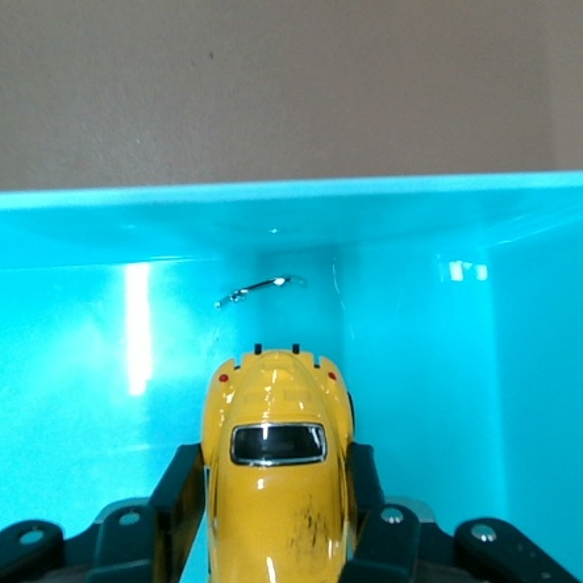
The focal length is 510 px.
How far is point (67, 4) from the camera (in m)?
0.209
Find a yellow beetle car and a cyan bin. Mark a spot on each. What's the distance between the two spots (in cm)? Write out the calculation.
Yellow beetle car: pixel (279, 419), depth: about 13.9 cm
Cyan bin: pixel (504, 320), depth: about 22.9 cm
Difference across the image: about 9.8 cm
Depth difference = 22.9 - 13.9 = 9.0 cm
Straight-line distance = sqrt(difference across the image^2 + depth difference^2) = sqrt(9.8^2 + 9.0^2) = 13.3 cm
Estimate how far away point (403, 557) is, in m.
0.098
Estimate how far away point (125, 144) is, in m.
0.209
